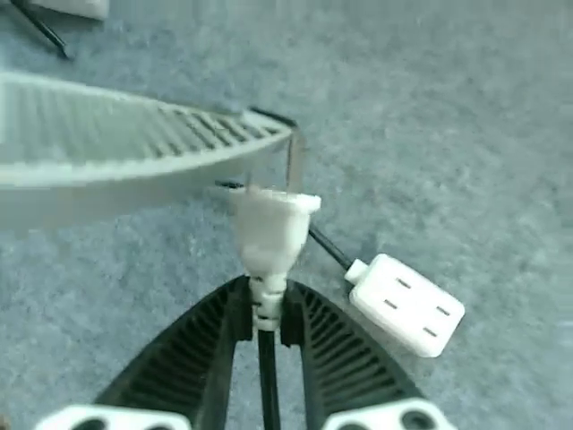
**I'd like the distance from the camera to the spot at (455,105).**
0.252 m.

**The grey carpet at (484,133) and the spot at (341,335): which is further from the camera?**
The grey carpet at (484,133).

**Depth of the spot at (254,364) from the viewer?**
0.204 m.

**How far away does the spot at (63,305) sit from the point where this was shot?**
0.215 m.

**Camera-to-spot at (282,356) range?**
0.205 m.

**i need the depth for the spot at (452,305)**
0.195 m.

**the depth at the spot at (326,205)?**
0.231 m.

**Kindly provide the distance between the spot at (452,305) and the spot at (254,364).**
0.102 m.

